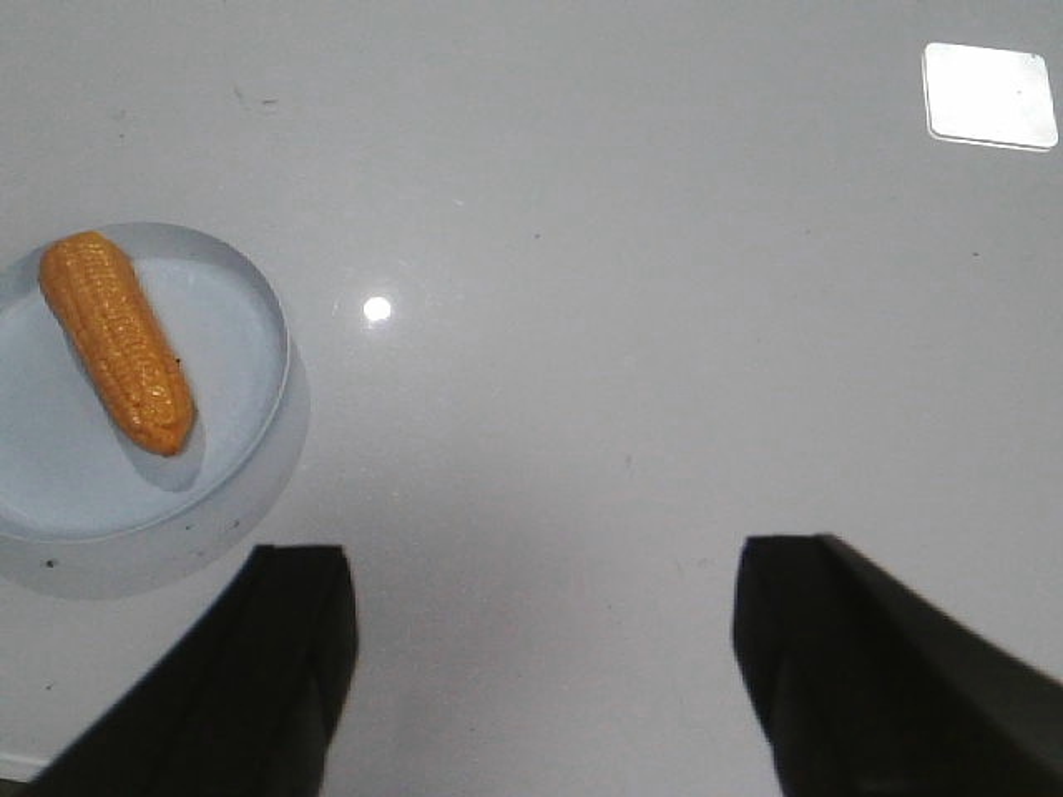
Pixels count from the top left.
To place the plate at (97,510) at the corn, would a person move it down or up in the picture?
up
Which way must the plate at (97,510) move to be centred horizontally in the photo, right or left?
right
